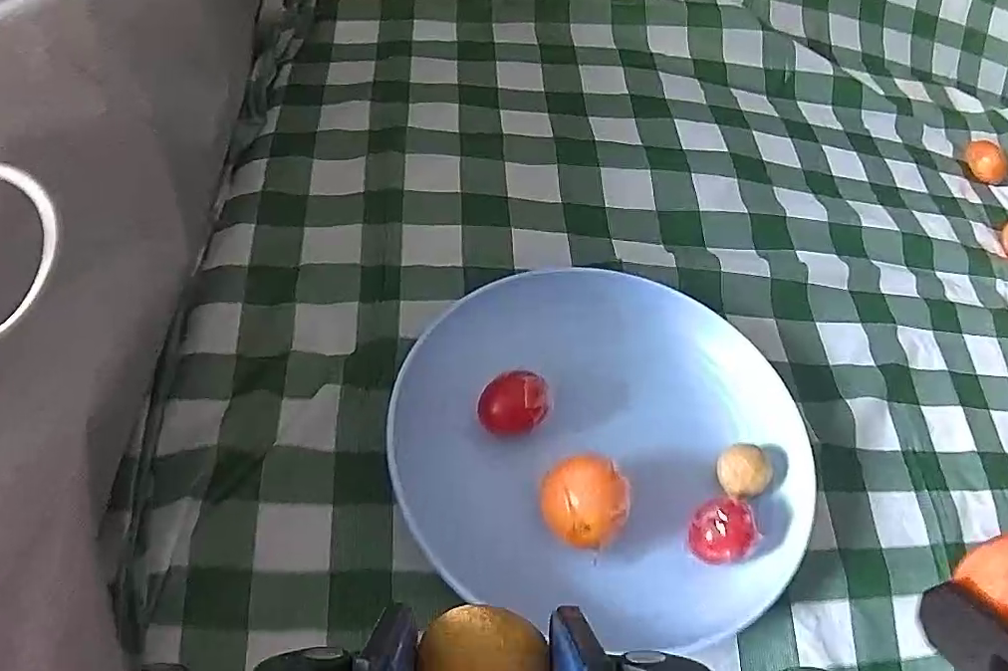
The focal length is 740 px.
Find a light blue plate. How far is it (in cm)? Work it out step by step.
Position in the image: (654, 383)
Endpoints: (393, 388), (811, 525)
Size in the image = √((811 - 393)² + (525 - 388)²) = 440 px
Actual size ≈ 19.8 cm
Distance from the camera = focal length · actual size / size in the image = 740 · 19.8 / 440 = 33.3 cm
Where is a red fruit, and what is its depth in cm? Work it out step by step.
Position in the image: (516, 401)
Endpoints: (478, 402), (550, 402)
Size in the image = 550 - 478 = 72 px
Actual size ≈ 3.2 cm
Distance from the camera = focal length · actual size / size in the image = 740 · 3.2 / 72 = 32.9 cm
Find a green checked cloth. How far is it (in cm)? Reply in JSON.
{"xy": [698, 37], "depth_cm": 51.0}
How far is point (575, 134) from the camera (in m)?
0.46
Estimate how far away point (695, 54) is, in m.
0.51
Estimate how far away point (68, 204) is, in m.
0.24
